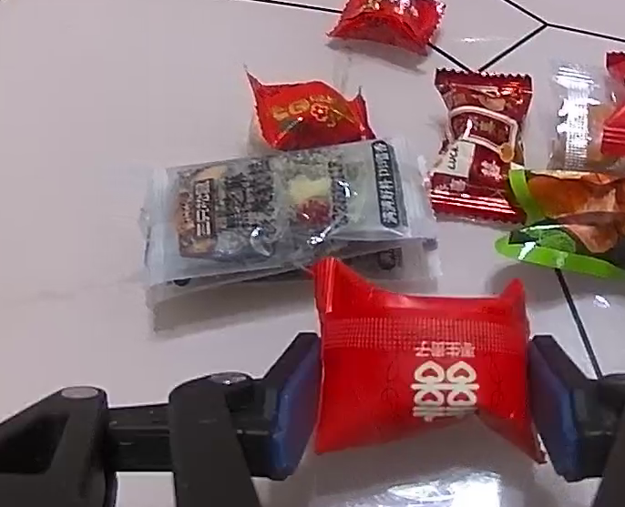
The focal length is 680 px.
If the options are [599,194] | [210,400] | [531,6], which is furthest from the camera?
[531,6]

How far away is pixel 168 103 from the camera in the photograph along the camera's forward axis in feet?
0.849

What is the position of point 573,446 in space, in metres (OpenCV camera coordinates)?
(0.038, 0.030, 0.095)

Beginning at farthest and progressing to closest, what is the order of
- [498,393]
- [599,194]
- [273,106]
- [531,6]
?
1. [531,6]
2. [273,106]
3. [599,194]
4. [498,393]

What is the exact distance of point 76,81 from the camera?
0.899ft

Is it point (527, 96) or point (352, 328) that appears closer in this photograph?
point (352, 328)

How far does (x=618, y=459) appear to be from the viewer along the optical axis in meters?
0.075

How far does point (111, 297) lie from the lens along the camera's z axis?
21.5 centimetres

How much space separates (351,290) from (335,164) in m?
0.057

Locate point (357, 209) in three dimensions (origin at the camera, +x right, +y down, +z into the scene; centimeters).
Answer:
(1.3, -1.2, 19.1)

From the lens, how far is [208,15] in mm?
286

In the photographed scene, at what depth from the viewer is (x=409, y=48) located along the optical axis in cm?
25.7

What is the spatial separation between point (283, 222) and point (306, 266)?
1.4 centimetres

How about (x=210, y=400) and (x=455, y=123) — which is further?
(x=455, y=123)

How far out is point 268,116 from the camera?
0.675ft

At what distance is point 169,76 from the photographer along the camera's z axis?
26.7 cm

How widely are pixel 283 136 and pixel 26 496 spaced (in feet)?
0.498

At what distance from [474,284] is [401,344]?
0.063 metres

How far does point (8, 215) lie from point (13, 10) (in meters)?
0.137

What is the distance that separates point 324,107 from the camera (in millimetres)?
212

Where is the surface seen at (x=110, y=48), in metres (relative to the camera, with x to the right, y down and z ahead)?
(-0.091, -0.087, 0.282)

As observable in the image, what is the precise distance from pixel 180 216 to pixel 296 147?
42 millimetres

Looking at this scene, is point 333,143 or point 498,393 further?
point 333,143
